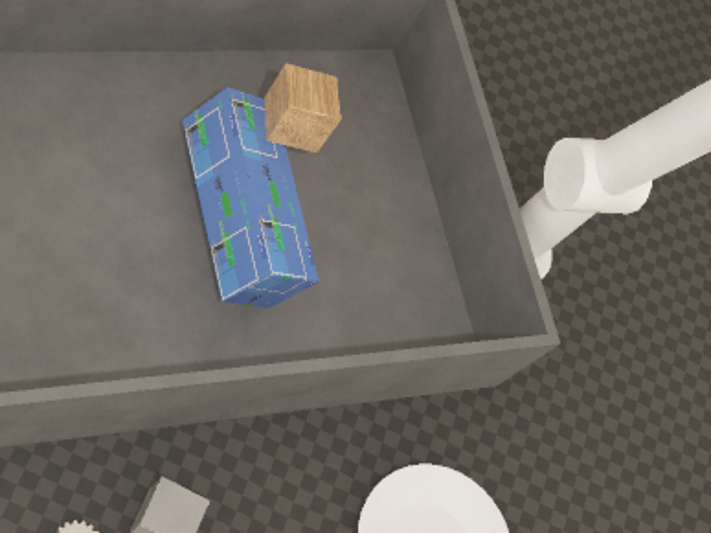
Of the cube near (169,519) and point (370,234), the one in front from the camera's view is the cube near (169,519).
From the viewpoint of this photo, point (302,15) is 123.8 centimeters away.
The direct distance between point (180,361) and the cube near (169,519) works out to 16.5 centimeters.
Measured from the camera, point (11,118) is 113.4 centimeters away.
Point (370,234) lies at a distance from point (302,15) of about 23.0 centimeters.
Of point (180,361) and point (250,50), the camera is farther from point (250,50).
